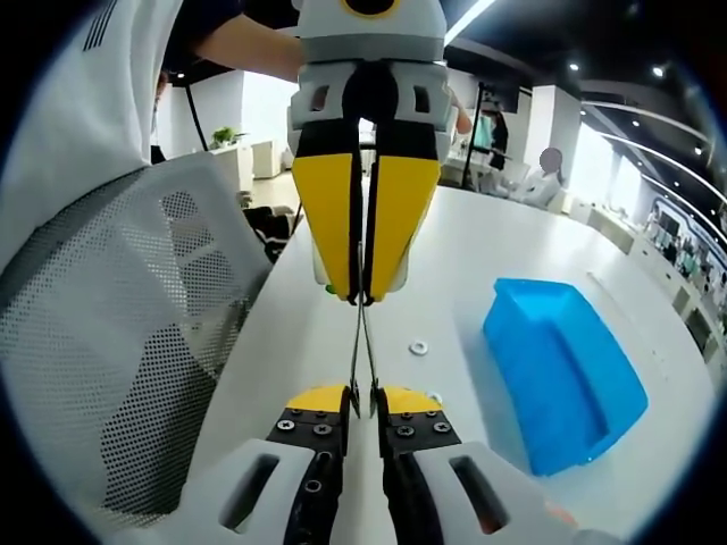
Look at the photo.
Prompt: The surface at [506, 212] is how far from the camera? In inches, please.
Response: Looks like 22.5 in.

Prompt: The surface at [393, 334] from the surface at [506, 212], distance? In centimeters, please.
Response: It comes to 56.8 cm.

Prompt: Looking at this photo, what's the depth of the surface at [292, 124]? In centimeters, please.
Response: I'd estimate 8.3 cm.

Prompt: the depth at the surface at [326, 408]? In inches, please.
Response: It's roughly 3.2 in from the lens.

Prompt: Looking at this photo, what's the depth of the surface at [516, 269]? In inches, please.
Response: The surface at [516, 269] sits about 12.3 in away.

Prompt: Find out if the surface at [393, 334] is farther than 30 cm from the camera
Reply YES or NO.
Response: NO.

